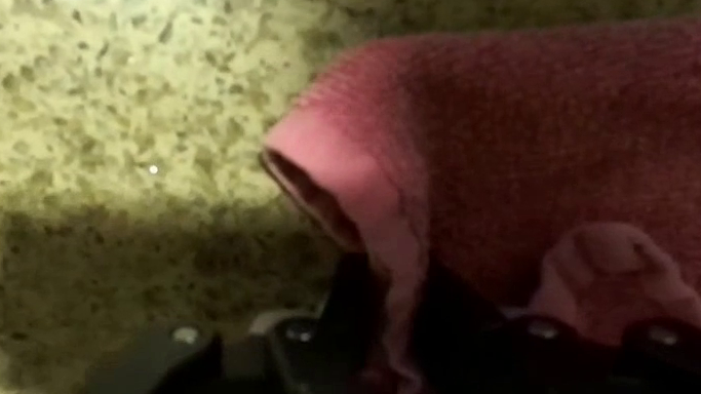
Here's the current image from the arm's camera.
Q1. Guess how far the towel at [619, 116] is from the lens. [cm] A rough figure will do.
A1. 16 centimetres

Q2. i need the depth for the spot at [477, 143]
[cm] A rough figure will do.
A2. 16 centimetres

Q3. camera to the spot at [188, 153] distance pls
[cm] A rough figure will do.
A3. 16 centimetres

